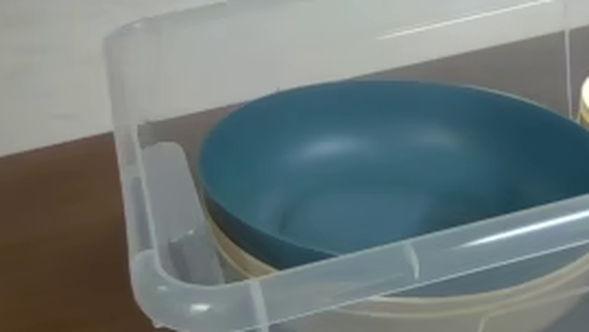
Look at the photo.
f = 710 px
Between the spot at pixel 247,92 and the spot at pixel 179,239, what's the distance? [centimetres]
Answer:
The estimated distance from the spot at pixel 179,239 to the spot at pixel 247,92 is 20.9 centimetres.
Which of the spot at pixel 526,140 or the spot at pixel 489,77 is the shorter distance from the camera?
Answer:
Looking at the spot at pixel 526,140 and the spot at pixel 489,77, what sits nearer the lens is the spot at pixel 526,140.
Compute the norm of the vector from the spot at pixel 526,140 to the spot at pixel 452,247. [centimetres]
Answer:
The distance separating the spot at pixel 526,140 and the spot at pixel 452,247 is roughly 23.8 centimetres.
Could you estimate how far the spot at pixel 247,92 is from the camera? [centimetres]
Answer:
The distance from the camera to the spot at pixel 247,92 comes out to 43.9 centimetres.
